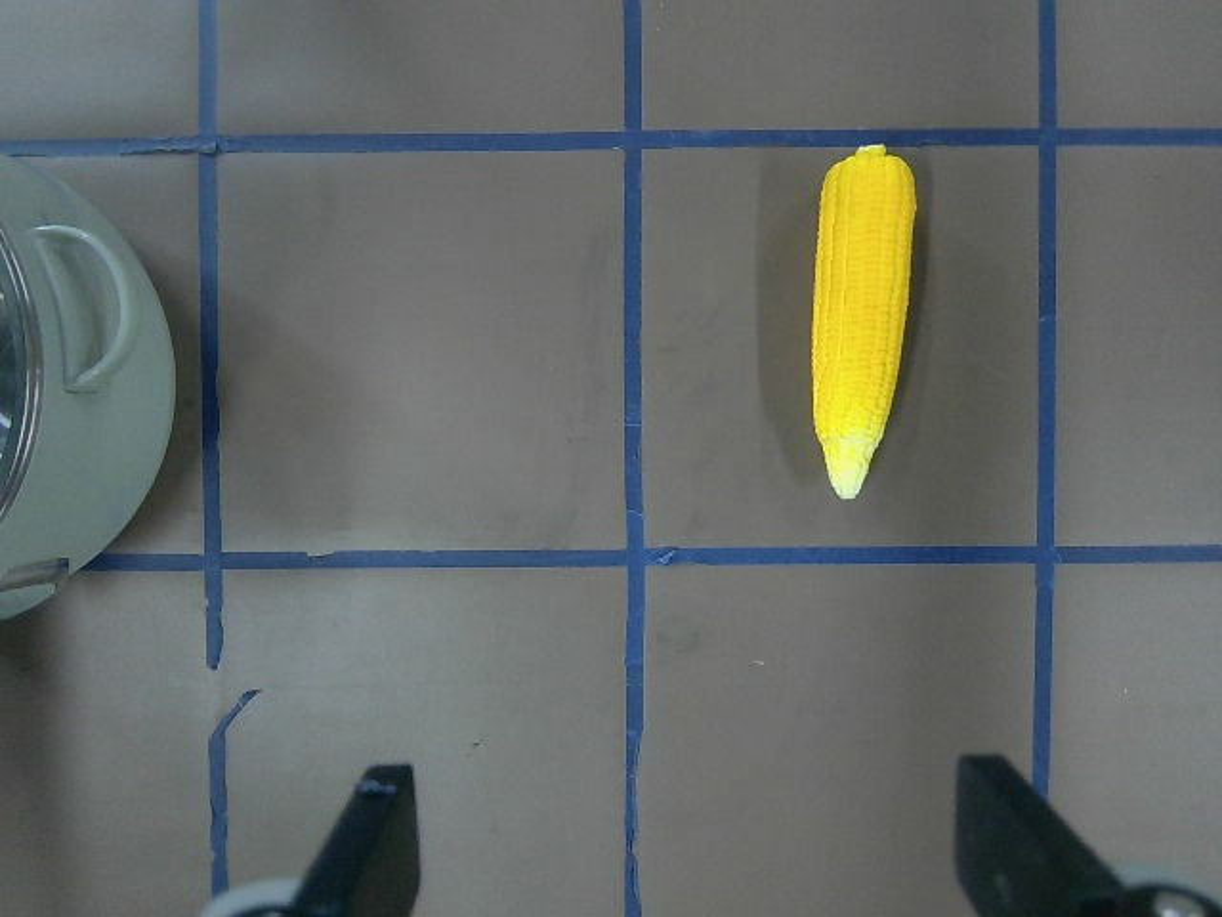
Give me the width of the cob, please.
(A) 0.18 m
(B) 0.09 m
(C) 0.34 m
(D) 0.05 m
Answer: (D)
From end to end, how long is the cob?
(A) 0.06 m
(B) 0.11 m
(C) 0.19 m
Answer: (C)
